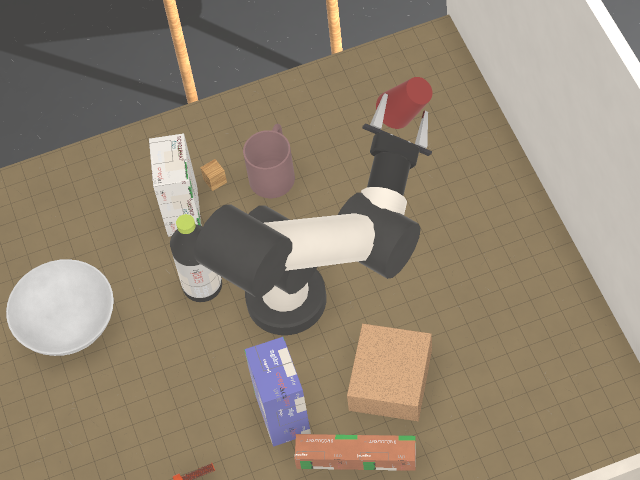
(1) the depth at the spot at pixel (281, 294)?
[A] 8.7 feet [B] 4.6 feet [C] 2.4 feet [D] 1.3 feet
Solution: A
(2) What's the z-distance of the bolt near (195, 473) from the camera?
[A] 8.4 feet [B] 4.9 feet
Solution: A
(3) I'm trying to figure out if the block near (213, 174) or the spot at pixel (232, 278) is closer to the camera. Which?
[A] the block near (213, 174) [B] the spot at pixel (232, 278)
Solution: B
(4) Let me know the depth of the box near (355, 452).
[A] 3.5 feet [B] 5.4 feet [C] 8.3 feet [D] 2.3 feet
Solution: C
